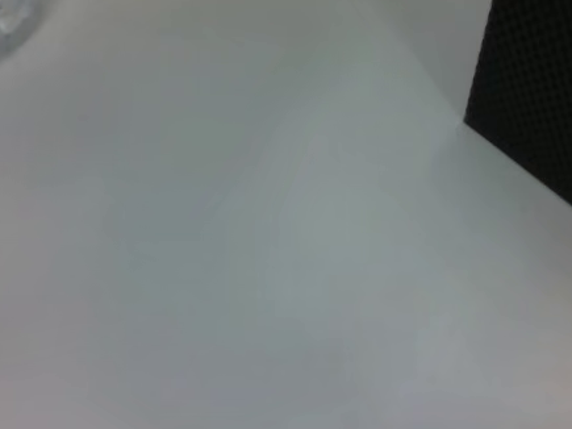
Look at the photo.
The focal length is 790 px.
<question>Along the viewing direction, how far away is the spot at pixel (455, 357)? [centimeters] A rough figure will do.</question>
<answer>The range from the camera to the spot at pixel (455, 357) is 21 cm.</answer>
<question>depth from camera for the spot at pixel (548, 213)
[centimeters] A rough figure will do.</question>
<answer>From the viewpoint of this photo, the spot at pixel (548, 213) is 22 cm away.</answer>
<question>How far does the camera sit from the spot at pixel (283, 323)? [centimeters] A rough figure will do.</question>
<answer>The depth of the spot at pixel (283, 323) is 21 cm.</answer>
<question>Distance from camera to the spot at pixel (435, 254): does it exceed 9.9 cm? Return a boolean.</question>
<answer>true</answer>
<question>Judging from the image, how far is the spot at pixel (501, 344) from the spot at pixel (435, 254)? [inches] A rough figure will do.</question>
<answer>The real-world distance between the spot at pixel (501, 344) and the spot at pixel (435, 254) is approximately 1 in.</answer>
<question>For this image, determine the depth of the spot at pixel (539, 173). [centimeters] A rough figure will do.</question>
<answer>The estimated depth of the spot at pixel (539, 173) from the camera is 22 cm.</answer>
